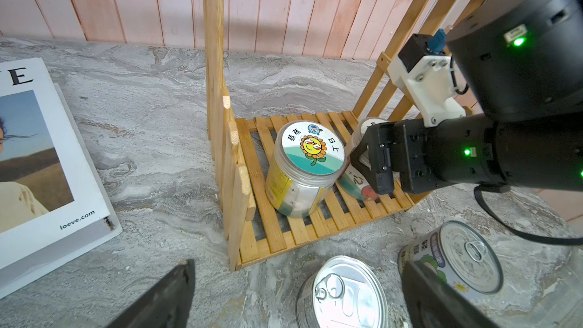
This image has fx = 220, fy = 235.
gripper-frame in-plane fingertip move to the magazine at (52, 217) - left 8.8 in, down 2.3 in
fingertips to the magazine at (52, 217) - 9.8 in
